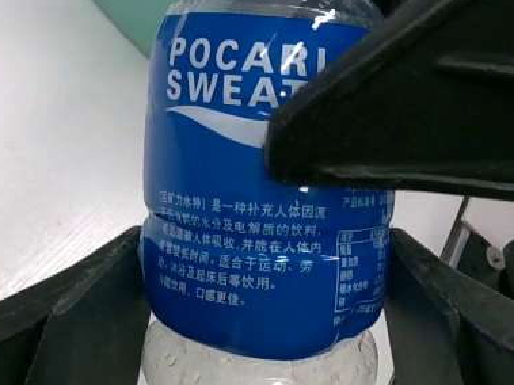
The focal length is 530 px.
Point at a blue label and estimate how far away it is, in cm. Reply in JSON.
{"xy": [263, 267], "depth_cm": 11.0}
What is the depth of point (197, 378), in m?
0.123
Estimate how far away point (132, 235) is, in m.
0.137
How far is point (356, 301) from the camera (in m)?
0.118
